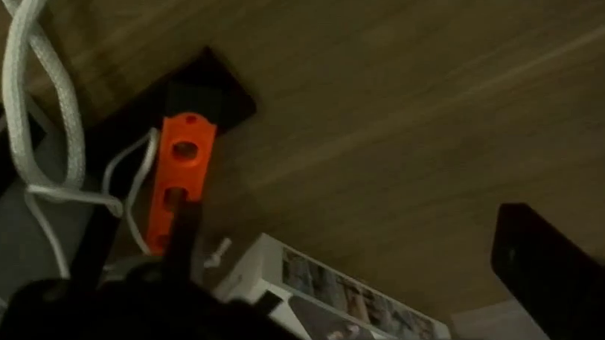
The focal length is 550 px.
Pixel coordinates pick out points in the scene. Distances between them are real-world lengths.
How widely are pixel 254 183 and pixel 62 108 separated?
177 millimetres

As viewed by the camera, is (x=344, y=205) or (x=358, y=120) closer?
(x=358, y=120)

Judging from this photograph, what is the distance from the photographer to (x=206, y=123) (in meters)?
0.412

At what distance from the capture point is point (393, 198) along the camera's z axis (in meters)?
0.509

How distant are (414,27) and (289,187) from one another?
0.584ft

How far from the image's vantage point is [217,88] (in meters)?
0.409

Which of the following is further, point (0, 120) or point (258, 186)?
point (258, 186)

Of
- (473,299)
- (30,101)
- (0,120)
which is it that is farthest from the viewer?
(473,299)

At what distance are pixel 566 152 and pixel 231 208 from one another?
0.295m

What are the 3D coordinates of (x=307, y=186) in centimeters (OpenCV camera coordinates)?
(0.4, 1.5, 49.8)

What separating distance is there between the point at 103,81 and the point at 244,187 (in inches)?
6.15

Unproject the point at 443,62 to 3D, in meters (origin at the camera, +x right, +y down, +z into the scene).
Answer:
(0.107, -0.084, 0.431)

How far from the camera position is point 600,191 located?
516mm

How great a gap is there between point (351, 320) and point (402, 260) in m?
0.083

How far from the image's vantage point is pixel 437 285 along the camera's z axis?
581 millimetres

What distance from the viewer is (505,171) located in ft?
1.631

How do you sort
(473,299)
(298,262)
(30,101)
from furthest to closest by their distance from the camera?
1. (473,299)
2. (298,262)
3. (30,101)

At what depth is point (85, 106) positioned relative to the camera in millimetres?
439

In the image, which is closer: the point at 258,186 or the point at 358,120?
the point at 358,120

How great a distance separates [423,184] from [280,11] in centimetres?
20.6

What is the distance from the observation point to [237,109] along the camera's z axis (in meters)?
0.437

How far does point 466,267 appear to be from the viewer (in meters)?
0.568

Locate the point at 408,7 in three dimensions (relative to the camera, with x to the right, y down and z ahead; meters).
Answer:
(0.076, -0.119, 0.403)
